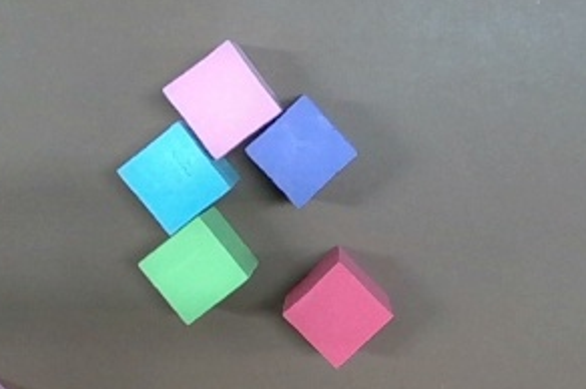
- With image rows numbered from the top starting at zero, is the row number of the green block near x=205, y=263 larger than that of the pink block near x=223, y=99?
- yes
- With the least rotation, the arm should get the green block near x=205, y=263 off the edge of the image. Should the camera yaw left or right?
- right
